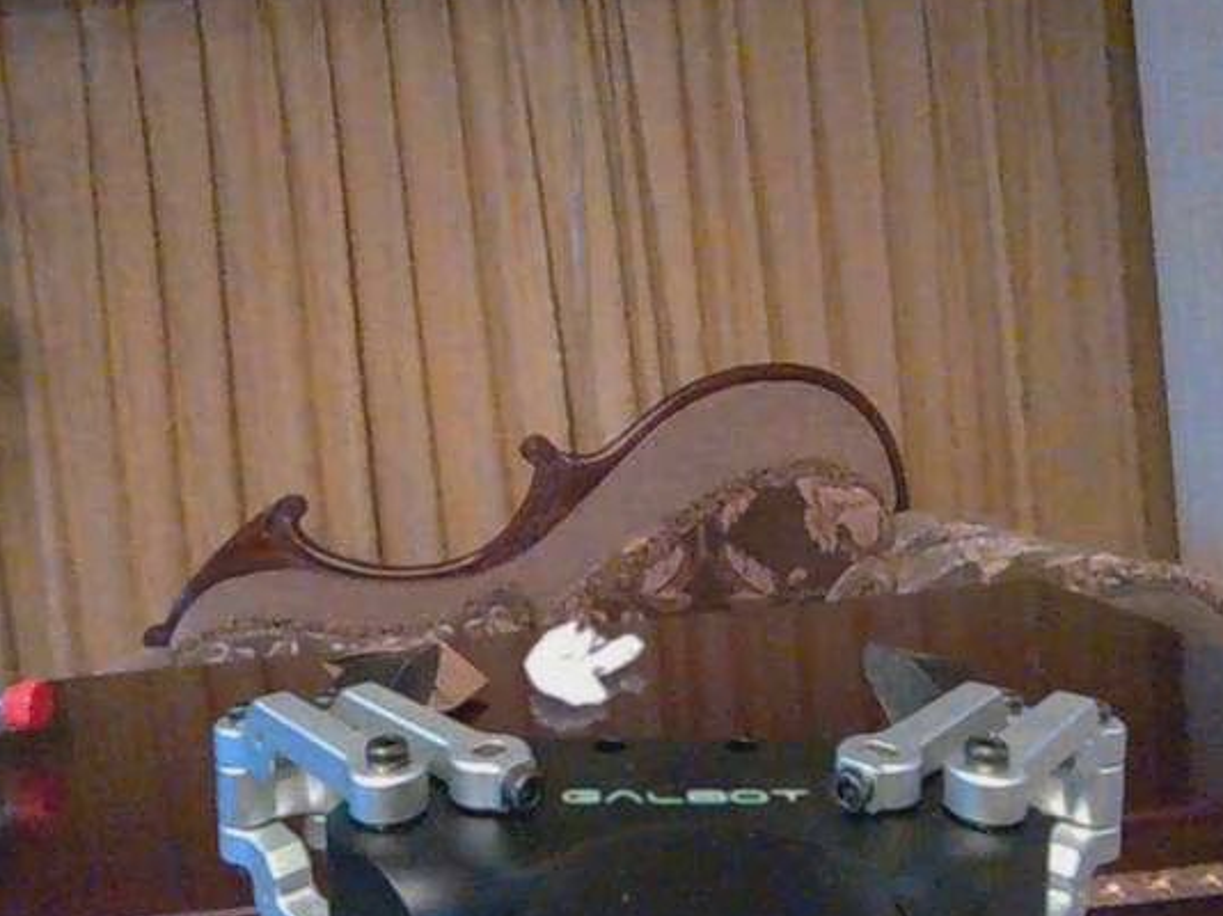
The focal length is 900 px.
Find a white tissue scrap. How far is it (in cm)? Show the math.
Pixel: (571, 656)
Edges: (545, 633), (603, 674)
Span in the image = sqrt((603 - 545)**2 + (674 - 633)**2) = 71 px
True span ~ 5.1 cm
Depth = focal length * true span / span in the image = 900 * 5.1 / 71 = 64.6 cm
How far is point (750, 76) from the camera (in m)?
2.500
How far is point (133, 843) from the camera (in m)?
0.448
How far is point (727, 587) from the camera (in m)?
1.691
